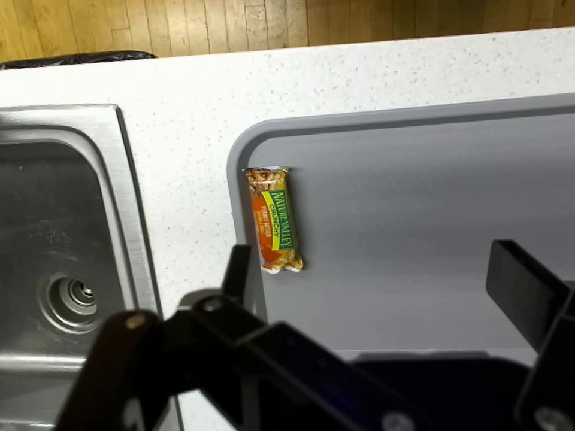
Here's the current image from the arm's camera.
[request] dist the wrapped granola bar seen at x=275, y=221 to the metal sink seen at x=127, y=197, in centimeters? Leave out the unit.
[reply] 18.1
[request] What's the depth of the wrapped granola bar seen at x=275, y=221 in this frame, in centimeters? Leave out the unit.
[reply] 46.2
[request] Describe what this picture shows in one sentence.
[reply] A wrapped Nature Valley bar lies in a gray tray on a white speckled counter beside a metal sink, with parts of a black gripper in the foreground.
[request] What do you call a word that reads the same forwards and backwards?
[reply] It is called a palindrome.
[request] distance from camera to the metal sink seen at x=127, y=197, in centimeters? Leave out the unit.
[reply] 50.9
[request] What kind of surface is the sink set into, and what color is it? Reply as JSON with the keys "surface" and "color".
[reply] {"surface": "countertop", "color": "speckled white"}
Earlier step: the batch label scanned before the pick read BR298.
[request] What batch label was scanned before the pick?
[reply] The batch label scanned was BR298.
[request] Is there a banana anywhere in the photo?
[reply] No, there isn't.
